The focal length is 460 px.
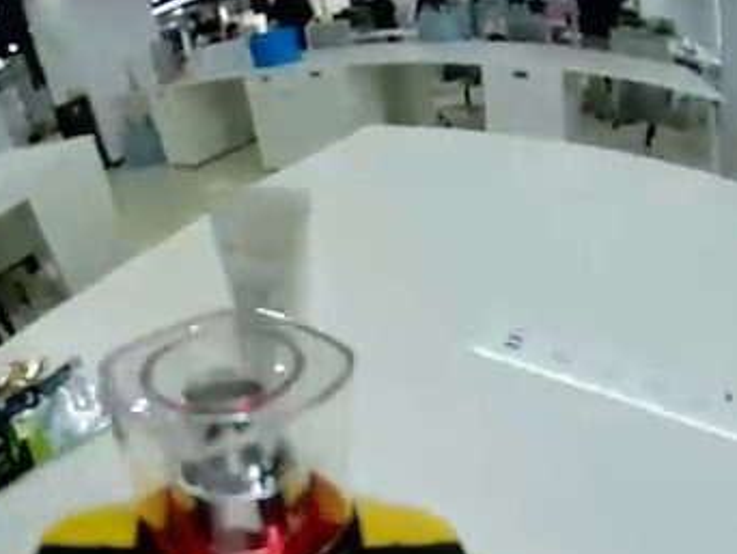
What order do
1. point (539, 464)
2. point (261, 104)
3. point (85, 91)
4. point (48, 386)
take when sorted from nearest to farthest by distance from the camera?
point (539, 464), point (48, 386), point (261, 104), point (85, 91)

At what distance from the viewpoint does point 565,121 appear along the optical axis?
197.5 centimetres

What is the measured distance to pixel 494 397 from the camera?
12.18 inches

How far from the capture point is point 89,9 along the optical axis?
3.183 metres

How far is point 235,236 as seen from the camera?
0.183m

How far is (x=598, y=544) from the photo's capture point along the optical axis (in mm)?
204

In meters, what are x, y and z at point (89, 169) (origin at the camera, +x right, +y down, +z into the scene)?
(-1.186, -0.499, 1.661)

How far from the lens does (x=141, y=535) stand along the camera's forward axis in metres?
0.080

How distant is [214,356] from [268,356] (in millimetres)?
11

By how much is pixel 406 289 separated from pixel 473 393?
0.141 metres

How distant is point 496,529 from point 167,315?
36.6 cm

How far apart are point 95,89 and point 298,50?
2238mm

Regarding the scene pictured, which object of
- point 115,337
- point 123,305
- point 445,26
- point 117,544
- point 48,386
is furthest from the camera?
point 445,26

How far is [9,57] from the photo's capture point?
3.533 meters

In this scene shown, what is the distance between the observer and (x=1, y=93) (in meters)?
3.556

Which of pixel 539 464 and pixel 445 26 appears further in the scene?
pixel 445 26

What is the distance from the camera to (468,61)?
2.041 metres

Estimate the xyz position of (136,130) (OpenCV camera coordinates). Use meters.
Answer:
(-2.028, -1.384, 3.567)

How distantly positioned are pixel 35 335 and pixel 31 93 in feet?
17.439

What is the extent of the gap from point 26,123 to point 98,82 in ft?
4.561

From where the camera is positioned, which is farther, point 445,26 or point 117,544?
point 445,26

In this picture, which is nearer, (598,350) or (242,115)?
(598,350)

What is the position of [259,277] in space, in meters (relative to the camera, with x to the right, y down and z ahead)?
(-0.045, 0.000, 0.185)
